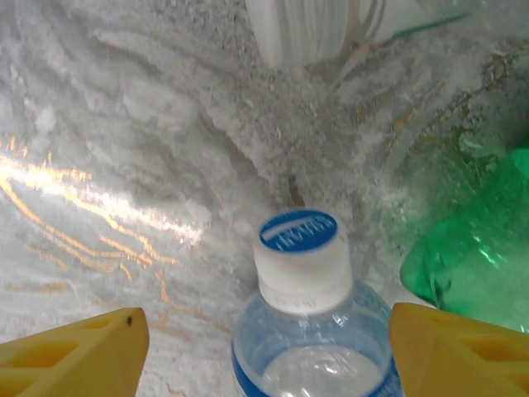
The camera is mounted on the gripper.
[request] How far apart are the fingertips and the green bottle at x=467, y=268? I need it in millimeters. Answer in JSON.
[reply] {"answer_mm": 78}
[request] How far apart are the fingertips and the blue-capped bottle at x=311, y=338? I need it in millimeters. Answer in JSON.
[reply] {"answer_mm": 19}
